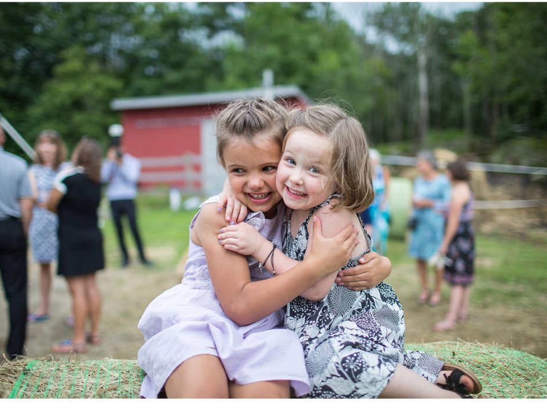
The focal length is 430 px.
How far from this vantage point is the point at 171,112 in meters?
15.6

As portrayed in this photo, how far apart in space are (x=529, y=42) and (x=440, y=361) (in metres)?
3.04

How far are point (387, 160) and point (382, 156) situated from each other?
7.01 feet

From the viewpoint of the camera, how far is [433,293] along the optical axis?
527 cm

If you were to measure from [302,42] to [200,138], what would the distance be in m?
9.73

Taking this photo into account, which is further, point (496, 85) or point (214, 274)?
point (496, 85)

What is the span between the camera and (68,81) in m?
6.35

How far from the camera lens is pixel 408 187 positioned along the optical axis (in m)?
8.76

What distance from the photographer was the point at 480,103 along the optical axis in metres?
5.85

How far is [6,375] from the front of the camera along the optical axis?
208 cm

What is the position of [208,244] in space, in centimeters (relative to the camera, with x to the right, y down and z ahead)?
(-25, 15, 163)

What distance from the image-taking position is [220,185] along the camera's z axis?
12.6 metres

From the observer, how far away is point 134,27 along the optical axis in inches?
712

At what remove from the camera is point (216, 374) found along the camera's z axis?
1.50 meters

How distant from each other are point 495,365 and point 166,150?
1477cm

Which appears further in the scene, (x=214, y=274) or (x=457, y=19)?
(x=457, y=19)

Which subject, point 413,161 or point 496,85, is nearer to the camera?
point 496,85

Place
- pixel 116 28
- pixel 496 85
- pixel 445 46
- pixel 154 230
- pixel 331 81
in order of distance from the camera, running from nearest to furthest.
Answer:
pixel 496 85
pixel 154 230
pixel 116 28
pixel 445 46
pixel 331 81

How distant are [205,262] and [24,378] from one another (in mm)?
1087

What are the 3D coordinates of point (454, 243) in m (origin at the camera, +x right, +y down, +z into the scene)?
(1.93, 0.41, 4.50)

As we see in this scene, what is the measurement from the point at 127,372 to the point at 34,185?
103 inches

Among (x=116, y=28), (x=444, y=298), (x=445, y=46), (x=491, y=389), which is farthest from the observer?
(x=445, y=46)

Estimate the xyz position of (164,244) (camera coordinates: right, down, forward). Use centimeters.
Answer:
(-208, 75, 812)
